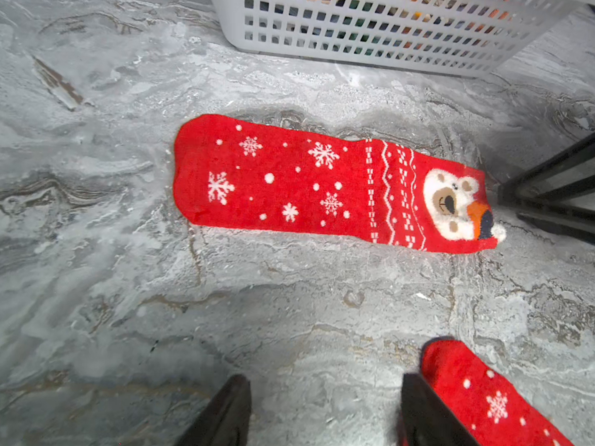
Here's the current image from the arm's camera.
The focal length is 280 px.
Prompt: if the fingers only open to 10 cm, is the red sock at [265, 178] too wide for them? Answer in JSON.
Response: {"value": false}

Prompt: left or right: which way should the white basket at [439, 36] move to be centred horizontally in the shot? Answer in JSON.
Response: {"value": "left"}

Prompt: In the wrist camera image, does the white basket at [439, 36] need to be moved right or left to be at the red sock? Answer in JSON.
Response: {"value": "left"}

